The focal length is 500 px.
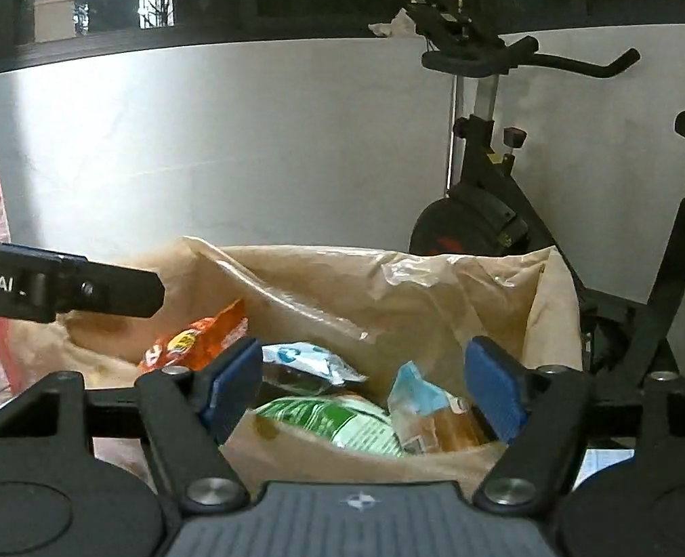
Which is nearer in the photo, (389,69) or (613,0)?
(613,0)

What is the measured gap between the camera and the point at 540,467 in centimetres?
6.3

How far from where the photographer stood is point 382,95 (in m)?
1.41

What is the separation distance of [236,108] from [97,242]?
493 mm

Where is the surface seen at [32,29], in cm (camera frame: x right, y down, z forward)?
(-82.4, -62.1, 102.0)

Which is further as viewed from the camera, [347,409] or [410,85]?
[410,85]

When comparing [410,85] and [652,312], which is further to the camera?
[410,85]

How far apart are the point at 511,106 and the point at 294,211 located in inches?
27.71

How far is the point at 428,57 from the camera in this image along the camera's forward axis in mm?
949

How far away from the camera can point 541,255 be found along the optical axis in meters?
0.30

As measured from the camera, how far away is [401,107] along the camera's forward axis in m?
1.44

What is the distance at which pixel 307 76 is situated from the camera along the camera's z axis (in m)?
1.29

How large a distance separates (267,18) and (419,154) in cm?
61.8

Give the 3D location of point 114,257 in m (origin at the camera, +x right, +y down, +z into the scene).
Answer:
(-0.571, -0.041, 1.177)

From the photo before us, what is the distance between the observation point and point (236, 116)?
123.1 centimetres

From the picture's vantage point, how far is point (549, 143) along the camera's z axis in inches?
49.99

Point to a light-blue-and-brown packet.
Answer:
[429, 415]

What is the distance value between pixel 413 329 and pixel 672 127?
960 mm
